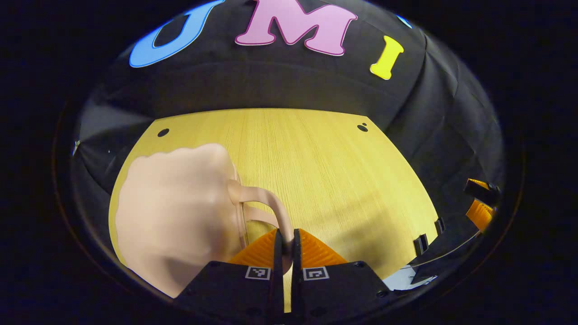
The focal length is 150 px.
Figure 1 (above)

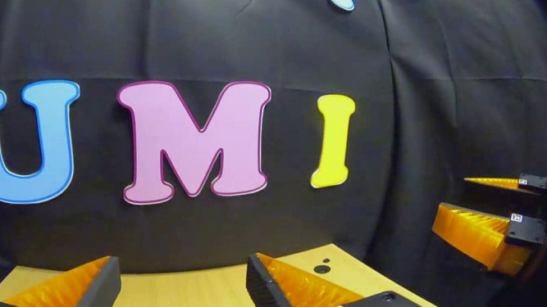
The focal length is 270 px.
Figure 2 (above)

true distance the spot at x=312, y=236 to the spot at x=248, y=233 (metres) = 0.23
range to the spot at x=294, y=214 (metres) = 0.76
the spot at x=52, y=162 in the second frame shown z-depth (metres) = 0.41
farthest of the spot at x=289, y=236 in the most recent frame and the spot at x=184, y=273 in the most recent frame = spot at x=289, y=236 in the most recent frame
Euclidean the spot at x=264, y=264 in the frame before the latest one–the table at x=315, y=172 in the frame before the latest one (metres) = 0.29
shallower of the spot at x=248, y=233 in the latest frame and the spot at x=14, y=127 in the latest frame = spot at x=14, y=127 in the latest frame
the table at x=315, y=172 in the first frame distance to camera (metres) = 0.35
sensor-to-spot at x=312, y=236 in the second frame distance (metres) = 0.81
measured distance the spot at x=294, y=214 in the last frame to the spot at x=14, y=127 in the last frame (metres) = 0.77
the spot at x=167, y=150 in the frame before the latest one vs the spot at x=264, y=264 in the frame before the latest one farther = spot at x=167, y=150 in the frame before the latest one
